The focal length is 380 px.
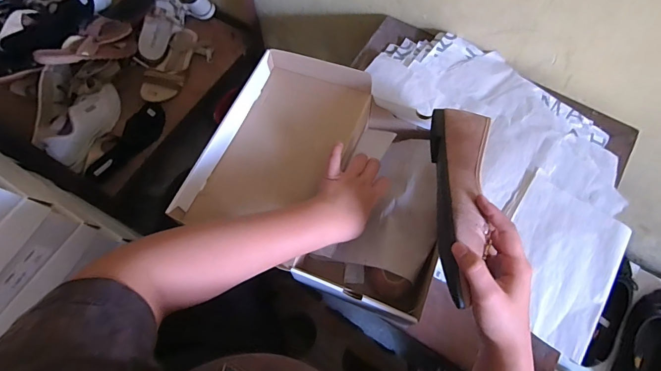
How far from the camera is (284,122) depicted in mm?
557

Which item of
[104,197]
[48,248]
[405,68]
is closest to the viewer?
[48,248]

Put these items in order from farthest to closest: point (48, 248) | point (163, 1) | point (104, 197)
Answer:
point (163, 1) > point (104, 197) > point (48, 248)

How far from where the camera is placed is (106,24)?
0.963 meters

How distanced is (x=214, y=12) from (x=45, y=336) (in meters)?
1.023

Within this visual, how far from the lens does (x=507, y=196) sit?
1.905 feet

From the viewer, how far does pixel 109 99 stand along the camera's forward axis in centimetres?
92.6

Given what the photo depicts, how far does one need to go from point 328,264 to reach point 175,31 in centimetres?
82.1

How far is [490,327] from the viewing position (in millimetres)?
345

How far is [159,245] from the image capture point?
0.325 meters

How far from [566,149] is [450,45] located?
266 mm

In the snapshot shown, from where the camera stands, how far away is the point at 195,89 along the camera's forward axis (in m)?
1.000

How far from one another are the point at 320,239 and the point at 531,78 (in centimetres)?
50.5

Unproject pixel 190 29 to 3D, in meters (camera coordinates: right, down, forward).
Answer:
(-0.387, -0.432, 1.041)

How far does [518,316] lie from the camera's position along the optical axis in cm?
34.6

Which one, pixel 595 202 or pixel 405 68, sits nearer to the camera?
pixel 595 202

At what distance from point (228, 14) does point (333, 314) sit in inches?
34.83

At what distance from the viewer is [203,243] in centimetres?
35.0

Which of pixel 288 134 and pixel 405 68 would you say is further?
pixel 405 68

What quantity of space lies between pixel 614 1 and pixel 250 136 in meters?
0.538

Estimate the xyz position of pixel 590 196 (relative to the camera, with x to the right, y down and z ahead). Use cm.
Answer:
(40.0, 1.7, 58.0)

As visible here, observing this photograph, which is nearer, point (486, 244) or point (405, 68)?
point (486, 244)

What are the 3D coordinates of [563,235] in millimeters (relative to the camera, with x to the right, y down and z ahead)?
(343, 74, 554)
